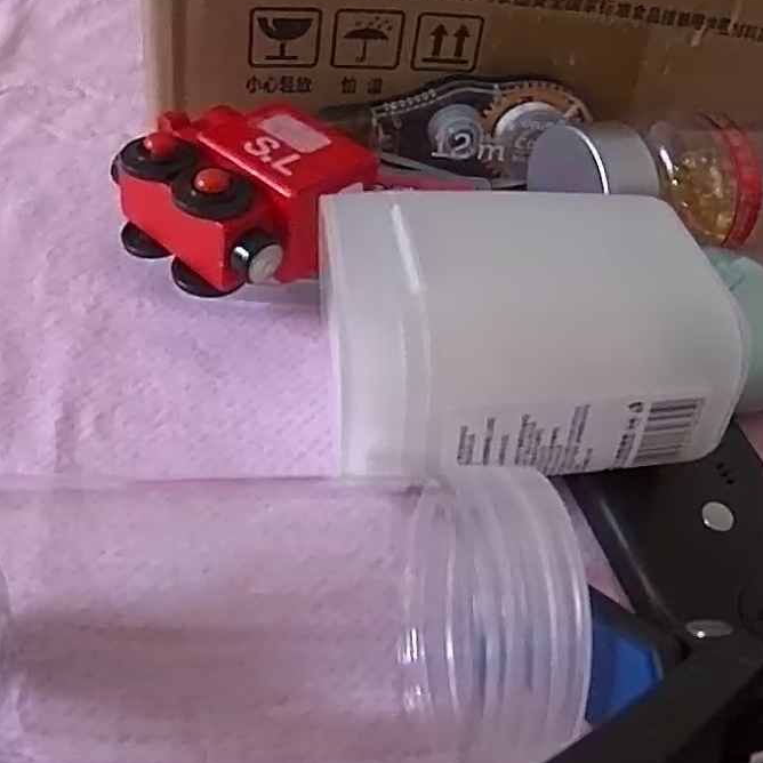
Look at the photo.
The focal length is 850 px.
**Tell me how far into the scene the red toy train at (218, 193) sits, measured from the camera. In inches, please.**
7.3 inches

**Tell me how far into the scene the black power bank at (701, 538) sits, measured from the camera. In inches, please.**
6.4 inches

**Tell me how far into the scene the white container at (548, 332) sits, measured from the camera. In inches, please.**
5.9 inches

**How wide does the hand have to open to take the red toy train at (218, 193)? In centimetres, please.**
6.3 centimetres

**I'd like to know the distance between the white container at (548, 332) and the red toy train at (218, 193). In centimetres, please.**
7.9 centimetres

